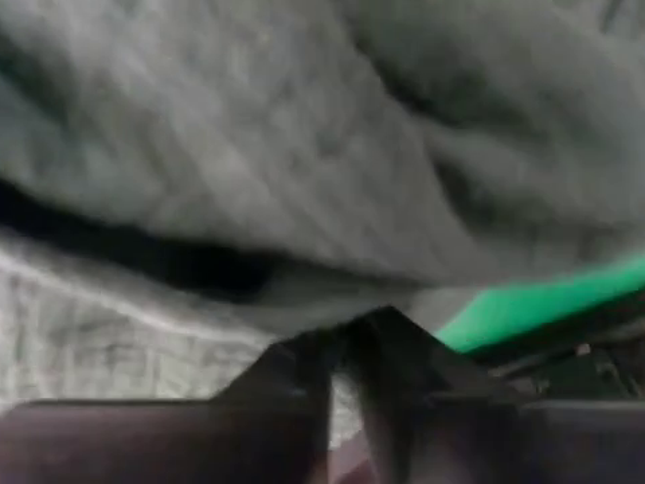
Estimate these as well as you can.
- Find the real distance, not the image one, between pixel <31, 178> and pixel <179, 265>. Answer in cm.
- ~3.5 cm.
- Next, the distance between pixel <589, 311> and pixel <475, 381>. Answer in cm.
- ~15.6 cm.
- How far is pixel <204, 139> away from pixel <411, 324> in cm?
- ~5.4 cm.
- So how far away from us is pixel <179, 265> in this picture in cm?
- ~9.6 cm.
- Can you tell me whether pixel <204, 139> or pixel <589, 311> is closer to the camera?
- Pixel <204, 139>.
- Compare the depth of pixel <475, 381> and pixel <31, 178>. Which is farther?
- Pixel <31, 178>.
- Is pixel <88, 129> more than 20 cm from where the picture was taken?
- No.
- Need depth of pixel <411, 324> from the camera. Answer in cm.
- ~8.4 cm.
